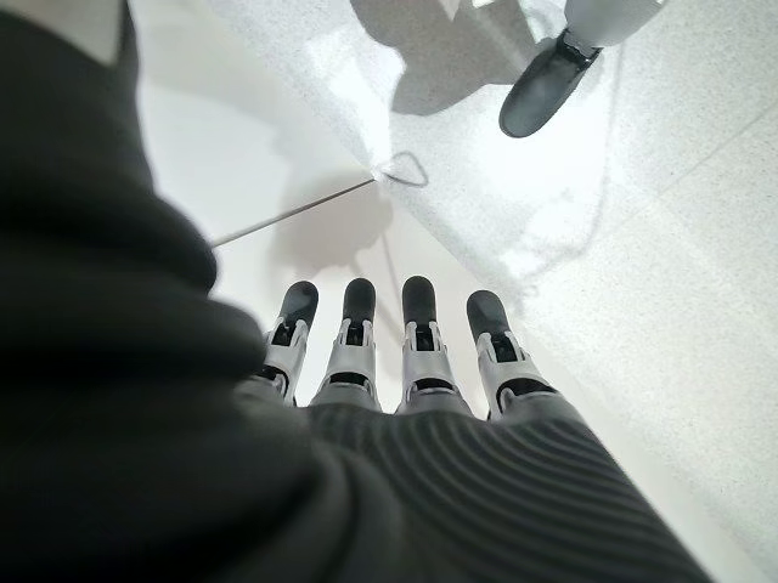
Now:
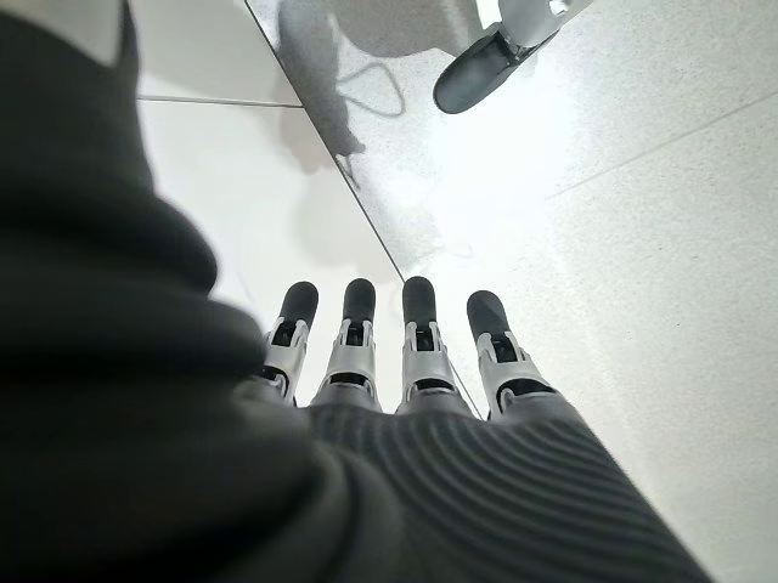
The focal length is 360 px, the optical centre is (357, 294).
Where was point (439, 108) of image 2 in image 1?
[506, 134]
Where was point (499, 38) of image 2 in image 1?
[562, 48]
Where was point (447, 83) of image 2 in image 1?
[513, 106]
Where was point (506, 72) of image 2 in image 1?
[577, 78]
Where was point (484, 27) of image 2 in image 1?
[537, 44]
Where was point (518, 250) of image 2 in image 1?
[645, 256]
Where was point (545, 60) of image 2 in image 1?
[615, 52]
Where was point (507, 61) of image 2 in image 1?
[577, 67]
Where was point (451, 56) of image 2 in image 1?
[507, 85]
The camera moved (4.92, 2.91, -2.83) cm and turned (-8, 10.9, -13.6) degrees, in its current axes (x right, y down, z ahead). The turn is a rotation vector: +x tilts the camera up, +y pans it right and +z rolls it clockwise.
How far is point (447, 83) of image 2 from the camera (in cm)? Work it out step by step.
Same point in image 1: (513, 106)
Lens distortion: small
Corrected for the turn = (513, 106) rotated by (8, -10.9, 13.6) degrees = (491, 90)
Parallax in x = 491 - 447 = 44 px
Pixels from centre = 491 - 357 = 134 px
Depth = (focal length · move right - pixels from centre · move ahead) / parallax = (360 · 4.92 - 134 · (-2.83)) / 44 = (1771.2 - (-379.22)) / 44 = 2150.42 / 44 = 48.9 cm
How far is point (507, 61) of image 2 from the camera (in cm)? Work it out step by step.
Same point in image 1: (577, 67)
Lens distortion: small
Corrected for the turn = (577, 67) rotated by (8, -10.9, 13.6) degrees = (557, 72)
Parallax in x = 557 - 507 = 50 px
Pixels from centre = 557 - 357 = 200 px
Depth = (focal length · move right - pixels from centre · move ahead) / parallax = (360 · 4.92 - 200 · (-2.83)) / 50 = (1771.2 - (-566)) / 50 = 2337.2 / 50 = 46.7 cm
